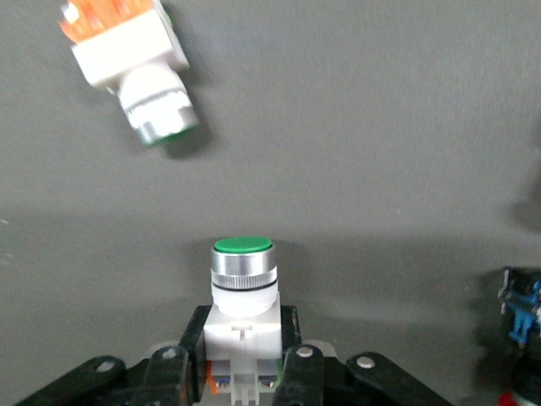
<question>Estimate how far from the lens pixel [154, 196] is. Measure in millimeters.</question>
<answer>around 174 millimetres</answer>
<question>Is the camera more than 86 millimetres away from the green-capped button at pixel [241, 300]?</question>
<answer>yes</answer>
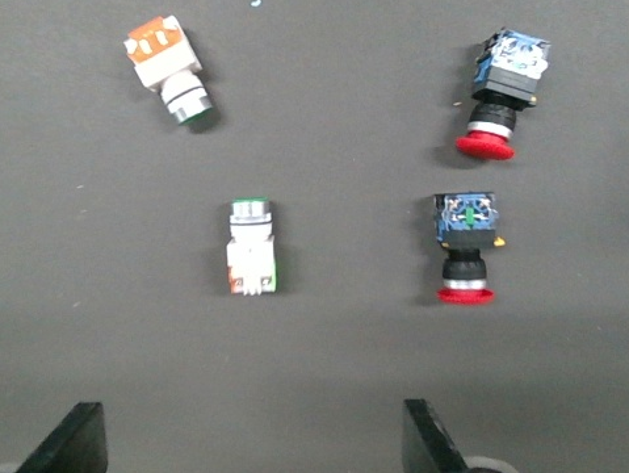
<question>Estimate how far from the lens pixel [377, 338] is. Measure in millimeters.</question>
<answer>around 380 millimetres</answer>
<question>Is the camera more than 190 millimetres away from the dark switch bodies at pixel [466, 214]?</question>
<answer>yes</answer>
